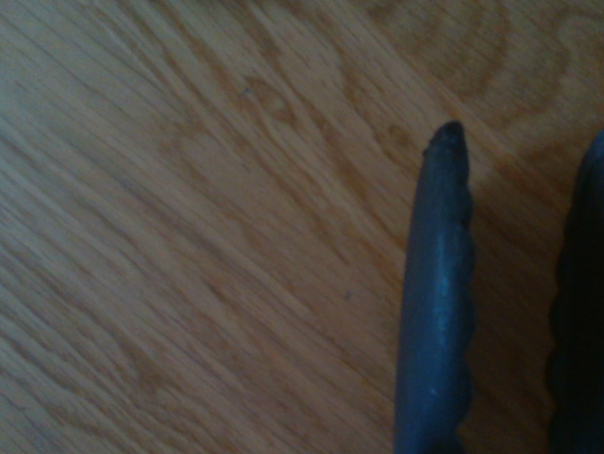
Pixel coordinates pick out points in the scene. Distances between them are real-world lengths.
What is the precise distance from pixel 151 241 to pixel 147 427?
0.05 m

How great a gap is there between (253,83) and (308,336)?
6.6 centimetres

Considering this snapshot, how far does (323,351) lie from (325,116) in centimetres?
6.0

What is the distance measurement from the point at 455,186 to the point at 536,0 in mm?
78

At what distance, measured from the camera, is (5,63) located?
194 millimetres

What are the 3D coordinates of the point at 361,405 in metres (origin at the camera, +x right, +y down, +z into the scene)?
(0.015, 0.044, 0.181)

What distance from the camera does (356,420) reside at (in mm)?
181

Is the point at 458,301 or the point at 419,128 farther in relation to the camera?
the point at 419,128

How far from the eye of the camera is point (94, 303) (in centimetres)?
18.6

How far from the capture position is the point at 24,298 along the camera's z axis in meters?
0.19

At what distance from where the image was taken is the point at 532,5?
0.629 ft

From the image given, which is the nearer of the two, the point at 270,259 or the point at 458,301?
the point at 458,301

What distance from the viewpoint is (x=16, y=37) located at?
7.67 inches

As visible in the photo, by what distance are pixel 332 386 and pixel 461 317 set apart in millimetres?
55

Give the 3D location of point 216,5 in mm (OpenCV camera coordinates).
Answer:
(-22, -57, 194)

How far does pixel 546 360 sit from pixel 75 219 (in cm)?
12.2

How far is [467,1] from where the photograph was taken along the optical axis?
0.631 ft

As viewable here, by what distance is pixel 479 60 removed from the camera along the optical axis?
7.48 inches

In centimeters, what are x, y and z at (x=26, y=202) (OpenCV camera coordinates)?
(-6.9, -0.6, 18.9)

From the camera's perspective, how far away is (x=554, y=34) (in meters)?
0.19
